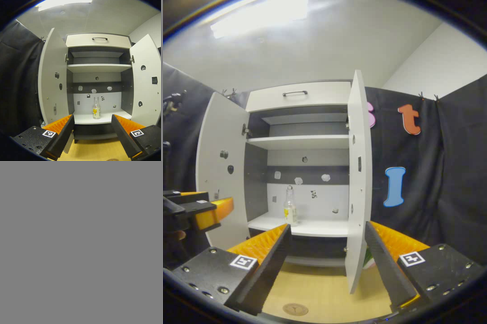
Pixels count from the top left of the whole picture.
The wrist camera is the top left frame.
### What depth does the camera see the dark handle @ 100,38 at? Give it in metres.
0.468 metres.

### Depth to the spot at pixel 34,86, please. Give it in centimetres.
75.9 centimetres.

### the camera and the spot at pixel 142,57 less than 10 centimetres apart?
No.

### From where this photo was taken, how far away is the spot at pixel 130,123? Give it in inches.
3.2 inches.

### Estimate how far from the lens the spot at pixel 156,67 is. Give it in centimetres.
20.9 centimetres.

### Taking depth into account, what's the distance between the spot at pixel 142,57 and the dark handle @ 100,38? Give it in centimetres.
34.0 centimetres.

